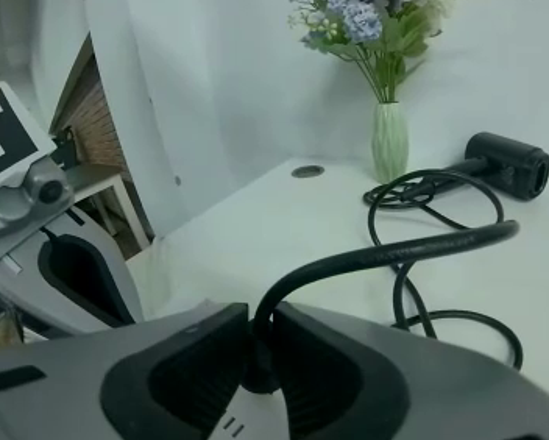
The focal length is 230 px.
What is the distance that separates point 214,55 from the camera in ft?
1.864

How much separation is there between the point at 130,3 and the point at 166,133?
372mm

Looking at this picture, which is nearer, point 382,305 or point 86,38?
point 382,305

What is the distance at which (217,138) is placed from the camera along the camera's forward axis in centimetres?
70.5

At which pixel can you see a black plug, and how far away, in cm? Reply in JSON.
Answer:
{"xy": [261, 370], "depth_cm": 10.9}

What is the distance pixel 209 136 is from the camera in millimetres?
683

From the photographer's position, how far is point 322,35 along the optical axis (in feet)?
0.724

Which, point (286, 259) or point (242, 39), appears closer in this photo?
point (286, 259)

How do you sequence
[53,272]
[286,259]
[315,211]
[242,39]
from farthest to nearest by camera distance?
1. [242,39]
2. [315,211]
3. [286,259]
4. [53,272]

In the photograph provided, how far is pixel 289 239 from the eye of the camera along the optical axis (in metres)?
0.300

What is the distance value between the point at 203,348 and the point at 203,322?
0.048ft

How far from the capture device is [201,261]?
292 millimetres

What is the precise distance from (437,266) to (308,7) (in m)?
0.381

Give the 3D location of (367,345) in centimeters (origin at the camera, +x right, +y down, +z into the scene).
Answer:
(2.9, 4.0, 6.9)

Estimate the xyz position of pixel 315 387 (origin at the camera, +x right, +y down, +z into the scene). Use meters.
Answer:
(0.015, 0.061, 0.078)

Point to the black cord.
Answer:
(407,251)

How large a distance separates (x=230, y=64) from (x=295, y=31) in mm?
222

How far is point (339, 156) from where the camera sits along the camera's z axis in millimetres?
522

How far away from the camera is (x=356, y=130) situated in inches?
18.33

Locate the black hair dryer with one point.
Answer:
[507, 166]
